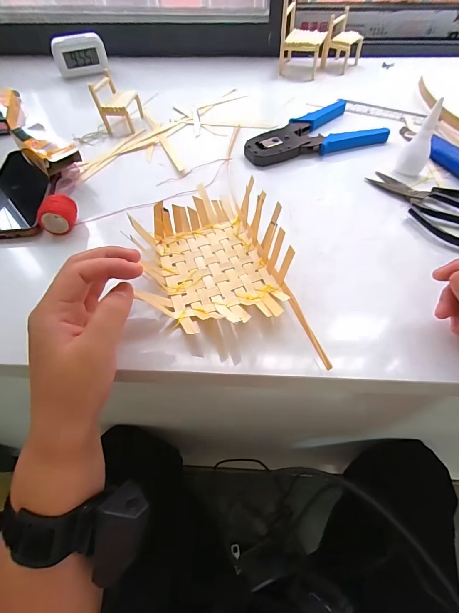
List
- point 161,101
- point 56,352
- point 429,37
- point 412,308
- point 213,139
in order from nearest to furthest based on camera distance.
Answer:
point 56,352 → point 412,308 → point 213,139 → point 161,101 → point 429,37

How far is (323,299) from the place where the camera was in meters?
0.310

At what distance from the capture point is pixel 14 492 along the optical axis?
23.0 cm

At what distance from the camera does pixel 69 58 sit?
1.823 ft

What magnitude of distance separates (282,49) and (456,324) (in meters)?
0.535

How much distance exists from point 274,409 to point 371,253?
540mm

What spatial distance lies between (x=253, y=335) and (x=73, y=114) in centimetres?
64.1

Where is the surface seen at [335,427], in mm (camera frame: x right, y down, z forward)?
(243, 276, 742)

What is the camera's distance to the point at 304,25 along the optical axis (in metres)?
0.603

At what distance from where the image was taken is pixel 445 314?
26.5cm

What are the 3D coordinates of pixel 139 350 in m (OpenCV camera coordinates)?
(-0.077, 0.037, 0.277)

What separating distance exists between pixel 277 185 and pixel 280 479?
2.120 ft

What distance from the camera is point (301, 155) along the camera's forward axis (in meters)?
0.432

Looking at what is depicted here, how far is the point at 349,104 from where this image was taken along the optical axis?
49.8 cm

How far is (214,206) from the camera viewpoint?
36.5cm

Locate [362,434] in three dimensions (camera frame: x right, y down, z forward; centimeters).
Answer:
(29.4, 28.3, 71.4)

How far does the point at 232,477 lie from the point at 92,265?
67.9cm

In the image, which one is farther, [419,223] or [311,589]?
[311,589]

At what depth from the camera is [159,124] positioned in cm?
48.2

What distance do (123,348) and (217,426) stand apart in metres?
0.571

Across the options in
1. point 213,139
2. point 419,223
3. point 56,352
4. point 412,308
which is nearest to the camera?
point 56,352

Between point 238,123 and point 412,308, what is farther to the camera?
point 238,123
